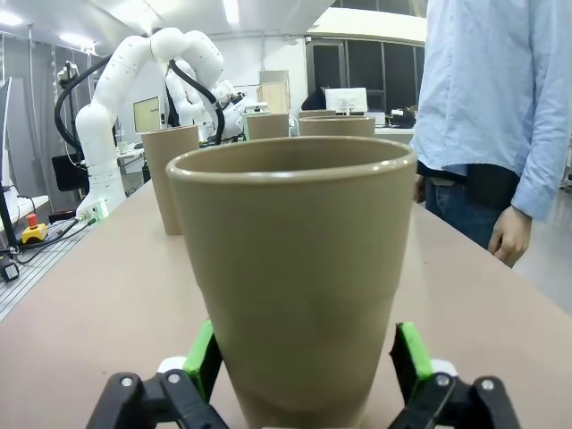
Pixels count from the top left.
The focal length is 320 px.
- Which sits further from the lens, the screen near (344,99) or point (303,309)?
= screen near (344,99)
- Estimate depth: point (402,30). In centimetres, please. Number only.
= 487.2
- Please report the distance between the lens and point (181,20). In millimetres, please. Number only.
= 3983
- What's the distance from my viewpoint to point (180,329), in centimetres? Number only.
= 27.3
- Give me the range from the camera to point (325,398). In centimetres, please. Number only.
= 9.2
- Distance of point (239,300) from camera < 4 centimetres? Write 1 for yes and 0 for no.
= 0
